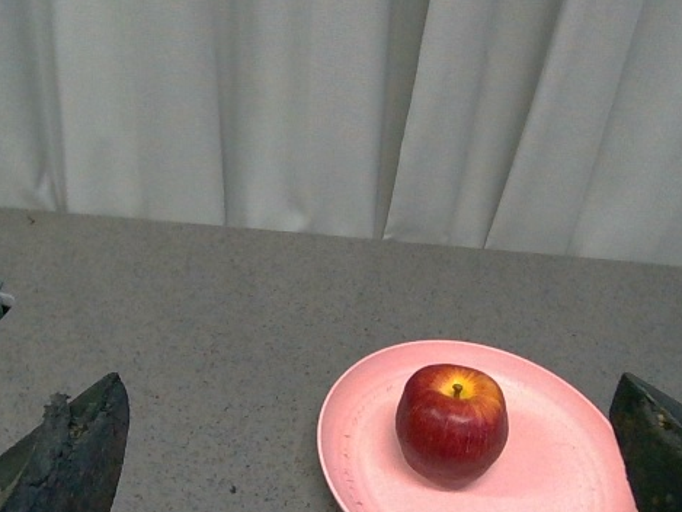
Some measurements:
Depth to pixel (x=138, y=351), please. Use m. 0.522 metres
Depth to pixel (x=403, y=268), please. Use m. 0.681 metres
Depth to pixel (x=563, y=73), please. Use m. 0.614 metres
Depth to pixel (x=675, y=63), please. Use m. 0.619 metres
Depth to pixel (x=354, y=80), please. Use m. 0.637 metres
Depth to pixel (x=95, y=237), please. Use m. 0.697 metres
